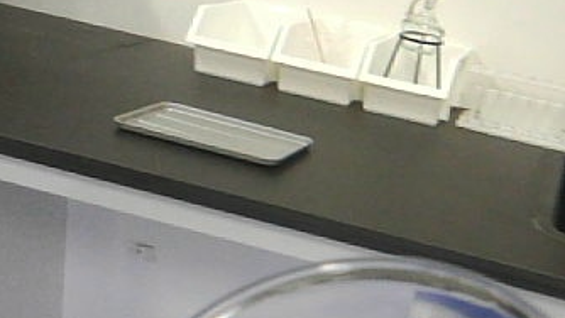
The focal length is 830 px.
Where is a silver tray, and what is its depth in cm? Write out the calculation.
Location: (232, 137)
Edge pixels: (131, 111), (297, 153)
Span in the image = sqrt((297 - 131)^2 + (153 - 111)^2) = 171 px
Real span: about 24.5 cm
Distance = focal length * real span / span in the image = 830 * 24.5 / 171 = 118.9 cm
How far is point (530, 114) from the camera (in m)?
1.459
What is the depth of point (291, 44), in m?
1.499
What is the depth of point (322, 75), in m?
1.455
